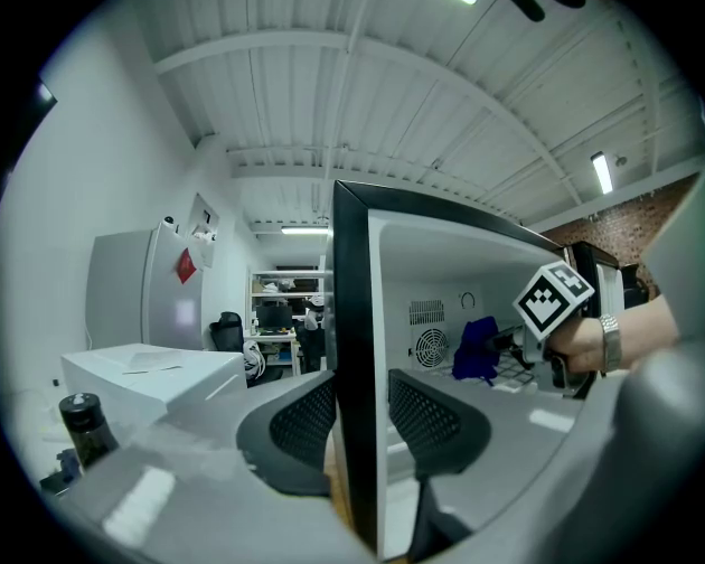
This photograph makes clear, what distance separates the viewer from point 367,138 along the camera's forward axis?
1531 millimetres

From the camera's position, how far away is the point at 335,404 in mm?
98

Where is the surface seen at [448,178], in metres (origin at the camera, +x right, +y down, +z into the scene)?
(1.379, -1.529, 2.035)

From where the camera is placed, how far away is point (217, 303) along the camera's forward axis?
5.511 feet

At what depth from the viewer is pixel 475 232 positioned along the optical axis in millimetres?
123

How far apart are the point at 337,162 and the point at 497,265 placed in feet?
7.654

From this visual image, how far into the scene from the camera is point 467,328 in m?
0.262

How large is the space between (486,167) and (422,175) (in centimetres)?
91.5

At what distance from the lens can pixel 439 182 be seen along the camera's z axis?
2167 mm

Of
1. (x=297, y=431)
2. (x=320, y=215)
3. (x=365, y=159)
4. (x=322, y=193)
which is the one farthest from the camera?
(x=320, y=215)

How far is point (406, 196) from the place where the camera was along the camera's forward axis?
0.366 feet

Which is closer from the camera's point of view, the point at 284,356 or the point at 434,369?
the point at 434,369

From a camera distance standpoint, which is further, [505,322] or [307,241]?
[307,241]

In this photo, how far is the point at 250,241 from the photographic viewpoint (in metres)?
3.088

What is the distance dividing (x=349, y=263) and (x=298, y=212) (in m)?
3.304

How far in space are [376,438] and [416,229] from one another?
0.153m

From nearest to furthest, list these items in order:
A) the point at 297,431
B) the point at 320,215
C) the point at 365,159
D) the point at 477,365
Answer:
the point at 297,431 < the point at 477,365 < the point at 365,159 < the point at 320,215

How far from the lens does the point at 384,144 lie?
1609 mm

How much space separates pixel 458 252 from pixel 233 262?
113.79 inches

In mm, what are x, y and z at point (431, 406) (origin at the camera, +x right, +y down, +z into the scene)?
(35, 56, 61)

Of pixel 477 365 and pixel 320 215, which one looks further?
pixel 320 215

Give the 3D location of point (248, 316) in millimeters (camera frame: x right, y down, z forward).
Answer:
(-1832, 595, 2714)

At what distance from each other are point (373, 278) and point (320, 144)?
2.229 meters
